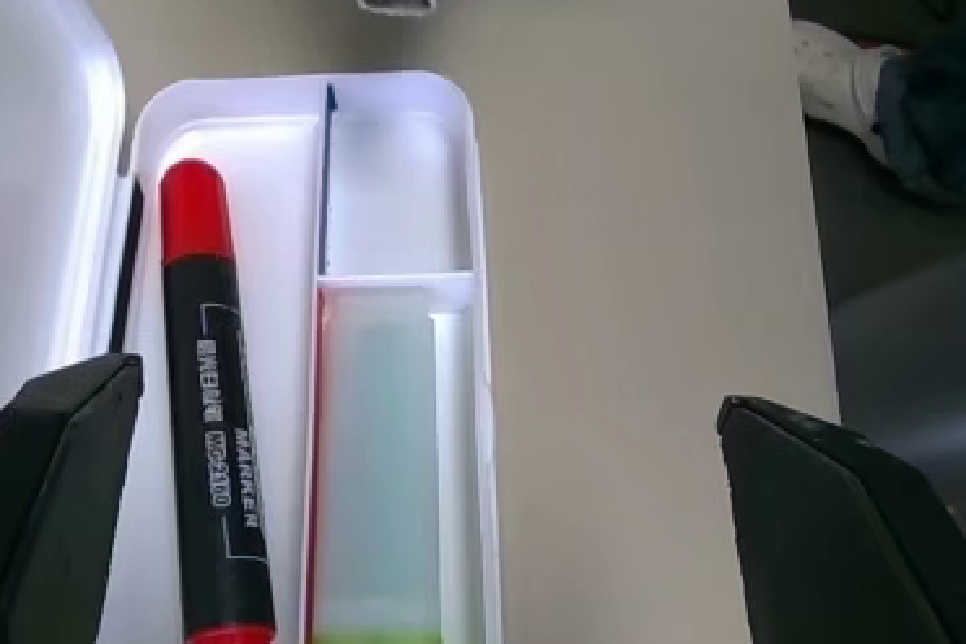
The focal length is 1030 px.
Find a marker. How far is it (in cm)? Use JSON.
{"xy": [214, 437], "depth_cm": 21.6}
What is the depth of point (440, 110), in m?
0.26
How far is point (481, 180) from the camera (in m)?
0.26
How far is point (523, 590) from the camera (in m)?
0.21
